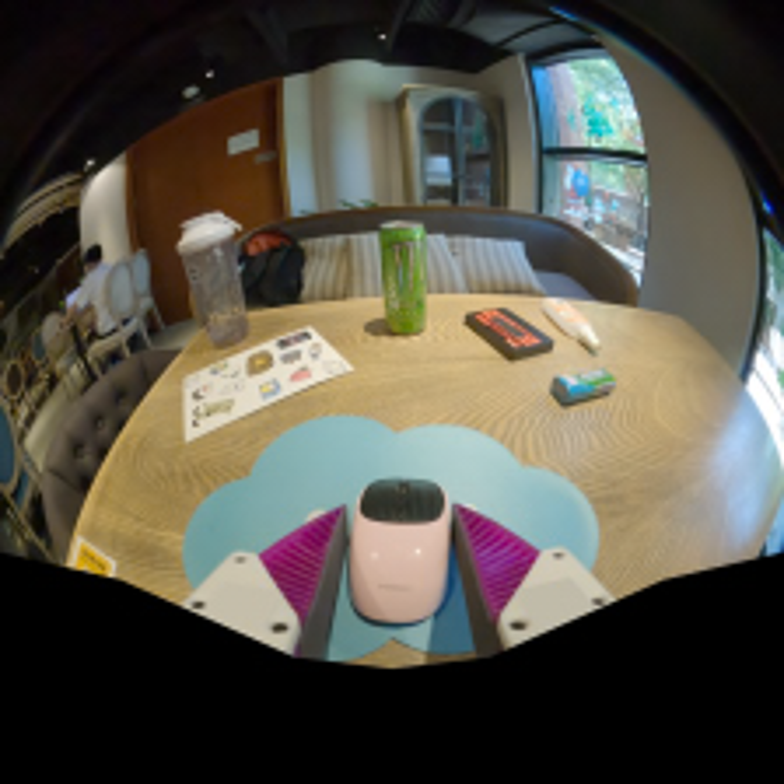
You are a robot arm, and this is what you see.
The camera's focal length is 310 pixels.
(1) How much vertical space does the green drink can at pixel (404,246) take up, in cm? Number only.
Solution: 14.5
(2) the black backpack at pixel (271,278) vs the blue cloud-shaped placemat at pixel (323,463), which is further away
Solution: black backpack
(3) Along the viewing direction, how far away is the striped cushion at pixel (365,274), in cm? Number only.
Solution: 109.1
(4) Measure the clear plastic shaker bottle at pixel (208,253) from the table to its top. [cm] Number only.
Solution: 20.0
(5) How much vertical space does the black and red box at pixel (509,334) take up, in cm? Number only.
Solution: 1.7
